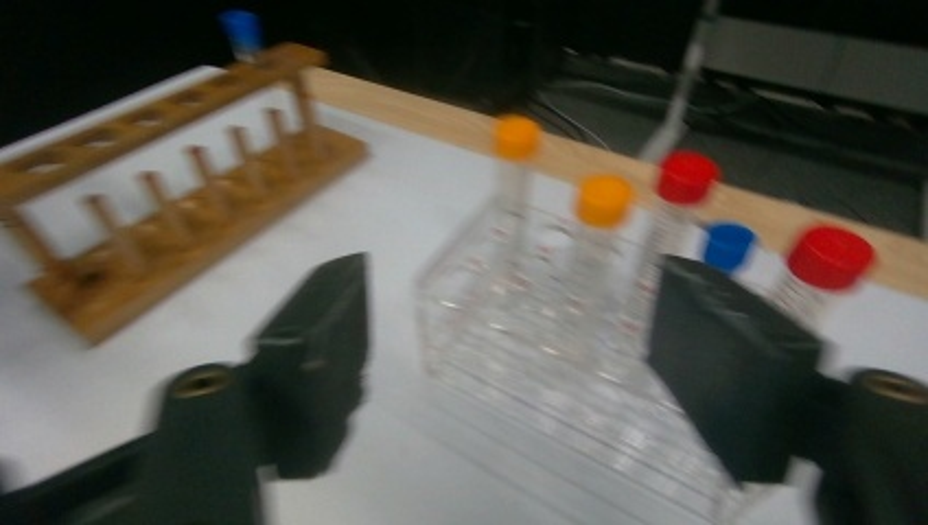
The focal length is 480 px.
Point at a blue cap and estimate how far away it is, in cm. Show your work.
Position in the image: (729, 239)
Edge pixels: (708, 238), (746, 254)
Size in pixels = sqrt((746 - 708)^2 + (254 - 238)^2) = 41 px
True size ≈ 1.3 cm
Distance = focal length * true size / size in pixels = 480 * 1.3 / 41 = 15.2 cm
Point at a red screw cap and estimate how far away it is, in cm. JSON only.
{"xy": [832, 257], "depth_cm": 14.0}
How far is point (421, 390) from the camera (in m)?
0.25
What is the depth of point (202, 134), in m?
0.44
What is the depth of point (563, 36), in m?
1.90
